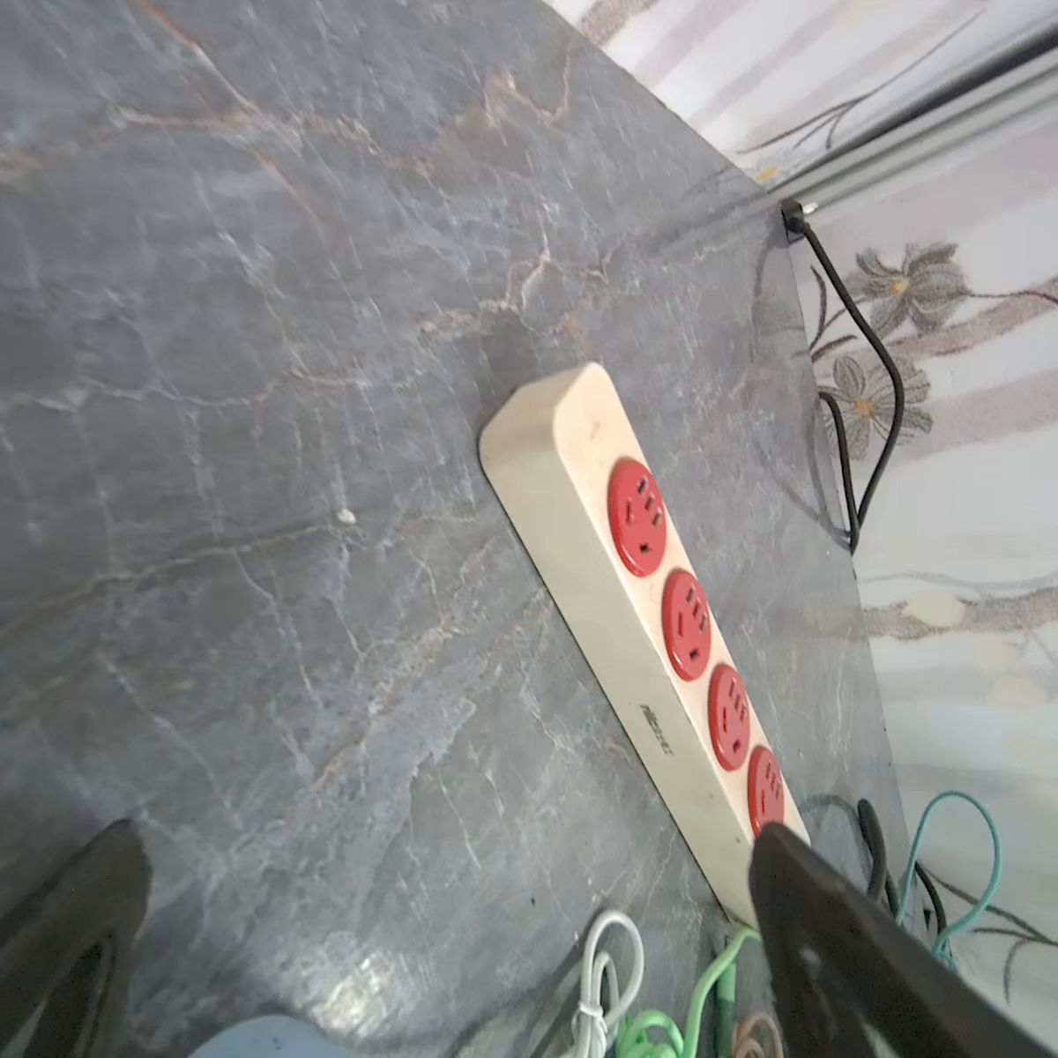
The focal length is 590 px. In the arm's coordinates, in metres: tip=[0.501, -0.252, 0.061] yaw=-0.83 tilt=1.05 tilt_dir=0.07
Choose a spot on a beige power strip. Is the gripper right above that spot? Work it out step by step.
Beige power strip: at (569, 475)
Going straight down, the gripper lands at: (302, 822)
Error right in the image ≈ 0.063 m
Error up in the image ≈ 0.081 m
Image right, in the arm's axes = (cos(yaw), sin(yaw)) = (cos(-0.83), sin(-0.83)) = (0.675, -0.738)
Image up, in the arm's axes = (-sin(yaw), cos(yaw)) = (0.738, 0.675)
Move = error right * image right + error up * image up = 0.063 * (0.675, -0.738) + 0.081 * (0.738, 0.675) = (0.102, 0.008) m
New position = tip + move = (0.501, -0.252) + (0.102, 0.008) = (0.603, -0.244) m
Distance to move = sqrt(0.102^2 + 0.008^2) = 0.102 m
Lined up (within 0.02 m)? 0.102 >= 0.02, so no
